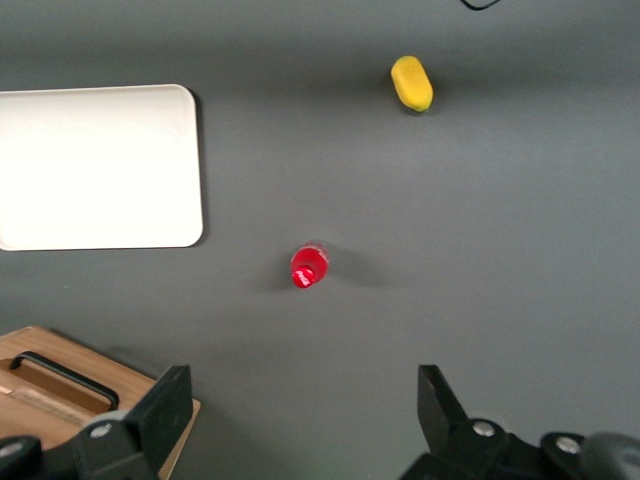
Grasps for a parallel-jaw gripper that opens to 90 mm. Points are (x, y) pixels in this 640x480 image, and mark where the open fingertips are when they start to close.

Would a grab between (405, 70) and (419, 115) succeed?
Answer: No

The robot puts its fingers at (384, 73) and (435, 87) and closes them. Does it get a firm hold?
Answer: Yes

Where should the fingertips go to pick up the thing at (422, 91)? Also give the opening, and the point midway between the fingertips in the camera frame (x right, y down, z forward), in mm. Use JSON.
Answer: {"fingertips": [[387, 71], [434, 98]], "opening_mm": 87, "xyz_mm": [137, -246, 608]}

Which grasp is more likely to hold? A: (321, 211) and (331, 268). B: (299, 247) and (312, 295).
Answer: B

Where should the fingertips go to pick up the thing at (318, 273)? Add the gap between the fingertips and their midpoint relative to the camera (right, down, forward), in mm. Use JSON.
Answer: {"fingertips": [[284, 273], [327, 268]], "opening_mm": 57, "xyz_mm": [-25, 40, 506]}

